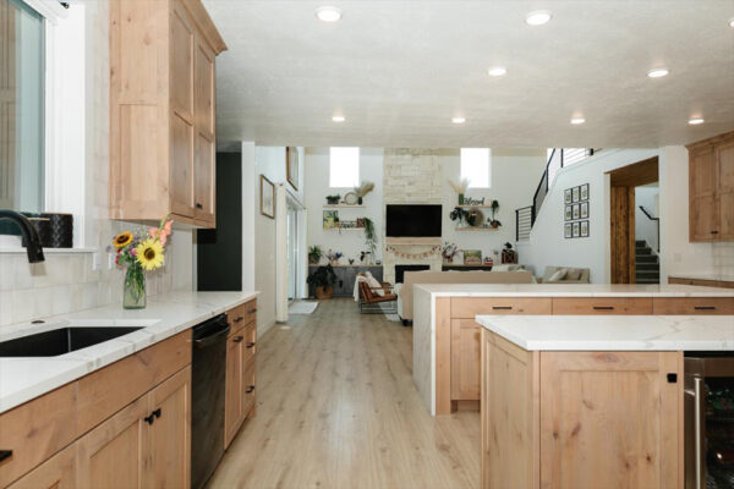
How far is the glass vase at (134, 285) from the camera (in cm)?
217.8
